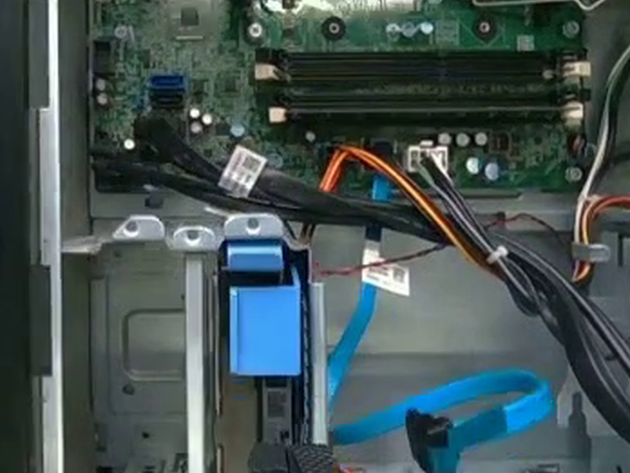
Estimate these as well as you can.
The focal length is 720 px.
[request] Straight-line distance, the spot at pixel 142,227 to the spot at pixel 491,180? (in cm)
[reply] Approximately 20.4 centimeters.
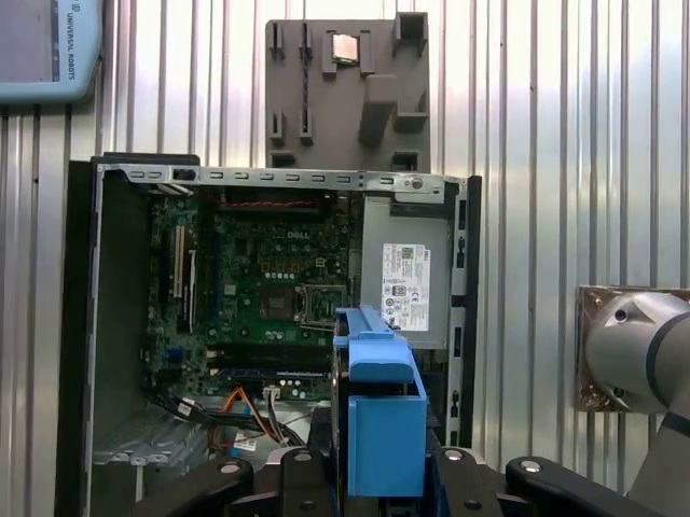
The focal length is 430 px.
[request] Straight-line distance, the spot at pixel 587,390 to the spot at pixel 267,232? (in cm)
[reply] Approximately 44.8 centimeters.
